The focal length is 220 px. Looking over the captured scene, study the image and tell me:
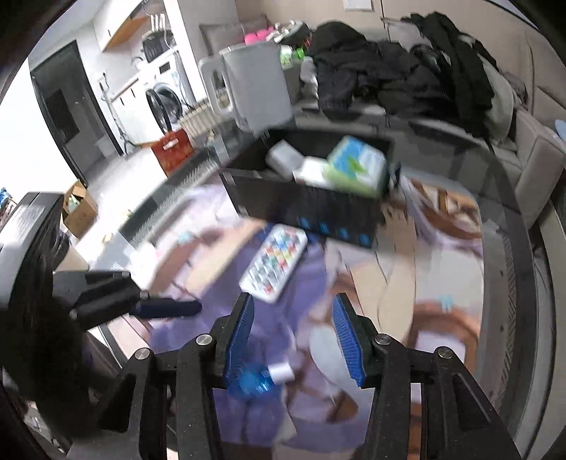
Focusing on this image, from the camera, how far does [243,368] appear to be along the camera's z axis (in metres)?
0.161

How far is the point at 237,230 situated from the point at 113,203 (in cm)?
190.2

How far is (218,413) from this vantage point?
13.7 centimetres

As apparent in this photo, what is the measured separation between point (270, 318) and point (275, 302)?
1.6cm

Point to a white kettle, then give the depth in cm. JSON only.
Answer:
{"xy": [255, 88], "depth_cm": 38.3}

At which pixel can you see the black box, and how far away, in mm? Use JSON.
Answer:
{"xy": [301, 207], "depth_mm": 209}

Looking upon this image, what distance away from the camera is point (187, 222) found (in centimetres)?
28.7

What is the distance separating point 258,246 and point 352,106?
716 mm

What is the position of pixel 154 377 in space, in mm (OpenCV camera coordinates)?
(-47, 45, 53)

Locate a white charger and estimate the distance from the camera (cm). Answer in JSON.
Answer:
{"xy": [283, 157], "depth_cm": 26.7}

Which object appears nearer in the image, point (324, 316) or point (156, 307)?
point (156, 307)

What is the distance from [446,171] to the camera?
0.388 m

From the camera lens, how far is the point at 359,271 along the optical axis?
202 millimetres

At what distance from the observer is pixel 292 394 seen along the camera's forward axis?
14.4 centimetres

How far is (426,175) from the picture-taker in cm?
39.1

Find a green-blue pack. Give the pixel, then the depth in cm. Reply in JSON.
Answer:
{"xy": [357, 165], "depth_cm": 18.4}

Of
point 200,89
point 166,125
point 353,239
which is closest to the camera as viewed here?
point 353,239

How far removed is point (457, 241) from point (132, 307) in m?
0.325

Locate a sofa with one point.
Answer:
(531,142)

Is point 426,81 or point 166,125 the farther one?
point 166,125

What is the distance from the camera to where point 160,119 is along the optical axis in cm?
125.6

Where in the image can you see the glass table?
[509,248]

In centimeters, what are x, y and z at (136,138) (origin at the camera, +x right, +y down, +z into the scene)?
(-192.9, -131.7, 191.0)
